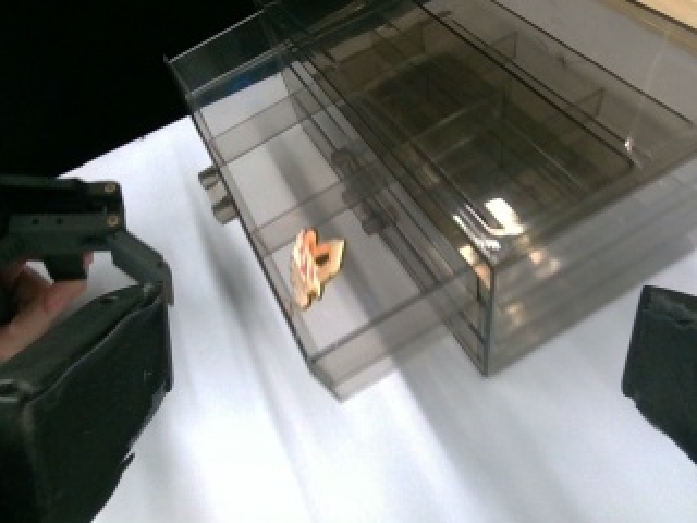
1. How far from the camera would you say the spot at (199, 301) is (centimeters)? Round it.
30 centimeters
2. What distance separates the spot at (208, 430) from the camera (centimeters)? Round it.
26 centimeters
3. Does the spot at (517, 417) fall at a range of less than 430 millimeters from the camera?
yes
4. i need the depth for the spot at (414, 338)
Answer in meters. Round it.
0.18 meters
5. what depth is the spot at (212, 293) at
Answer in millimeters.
305 millimeters
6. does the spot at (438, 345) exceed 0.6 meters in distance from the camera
no
